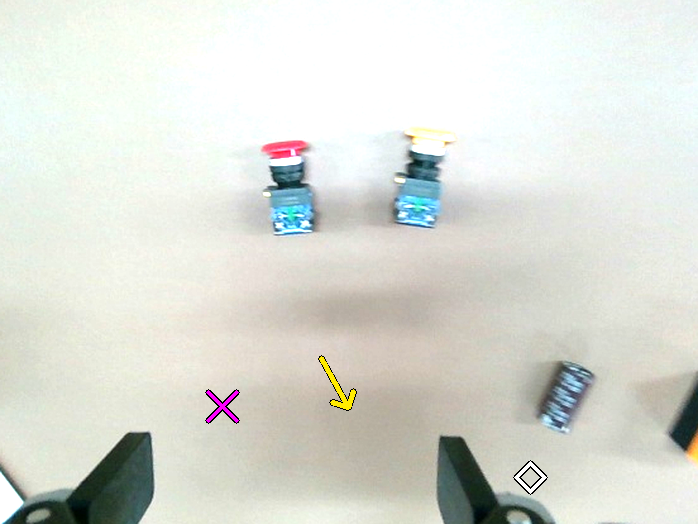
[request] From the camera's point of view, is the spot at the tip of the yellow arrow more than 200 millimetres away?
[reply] Yes.
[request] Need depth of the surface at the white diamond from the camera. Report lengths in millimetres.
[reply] 509 millimetres.
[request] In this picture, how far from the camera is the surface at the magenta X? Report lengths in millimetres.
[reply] 500 millimetres.
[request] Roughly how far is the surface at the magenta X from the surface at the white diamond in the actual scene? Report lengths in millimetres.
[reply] 328 millimetres.
